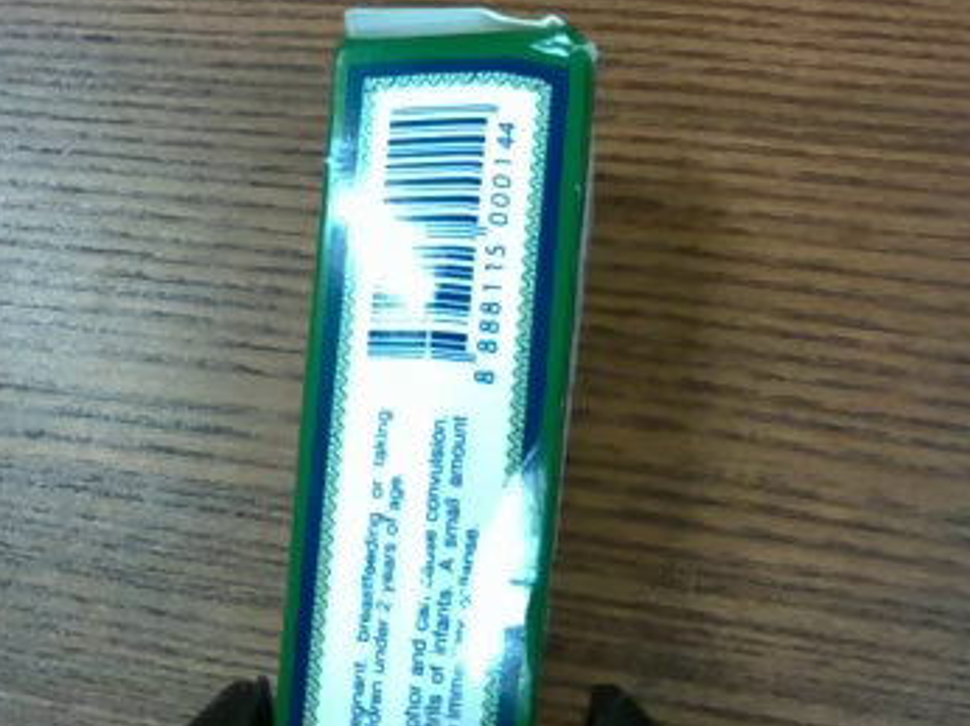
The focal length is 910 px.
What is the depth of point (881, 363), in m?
0.11
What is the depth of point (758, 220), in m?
0.11
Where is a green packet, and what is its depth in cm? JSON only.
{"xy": [455, 200], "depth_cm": 8.2}
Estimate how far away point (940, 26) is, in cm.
11.2
